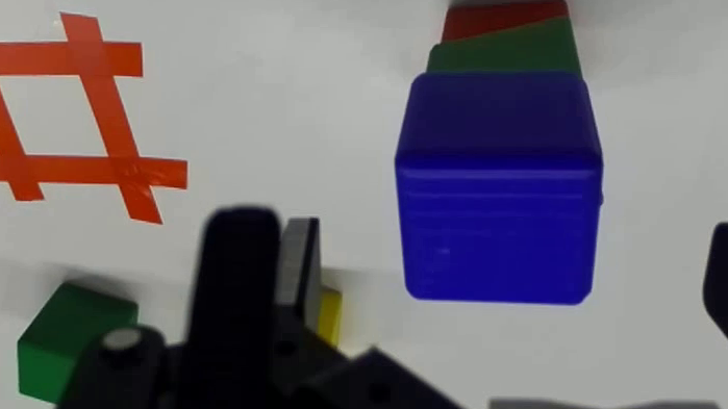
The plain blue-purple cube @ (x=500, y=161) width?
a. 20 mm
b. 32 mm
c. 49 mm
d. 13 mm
c
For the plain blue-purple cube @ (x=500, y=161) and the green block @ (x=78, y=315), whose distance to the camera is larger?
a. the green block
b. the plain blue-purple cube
a
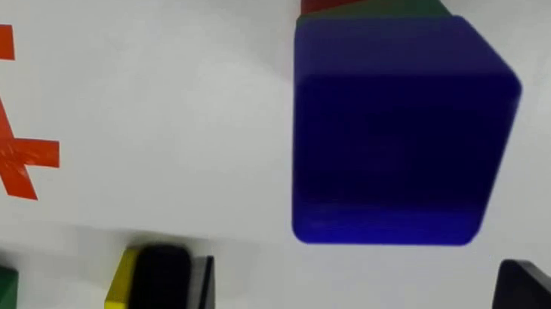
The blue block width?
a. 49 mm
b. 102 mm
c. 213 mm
a
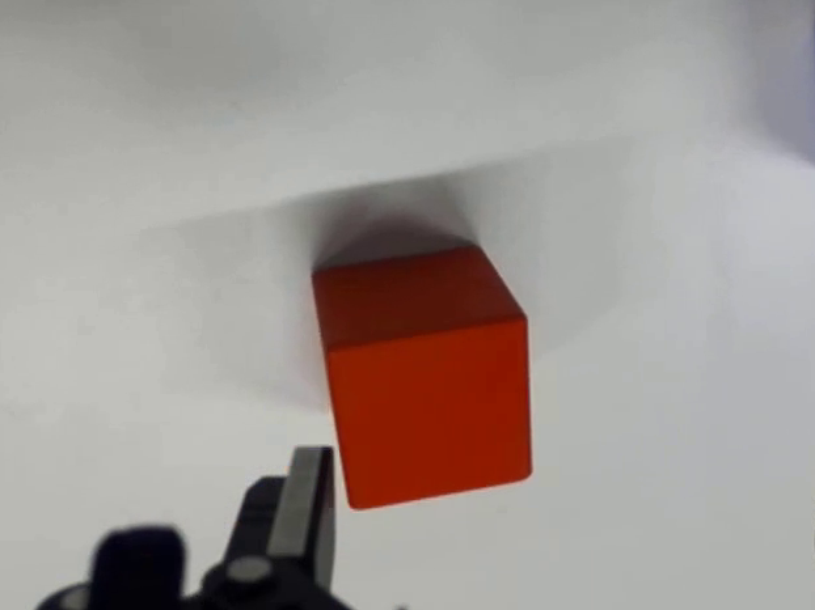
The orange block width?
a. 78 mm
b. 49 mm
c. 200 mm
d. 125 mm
b
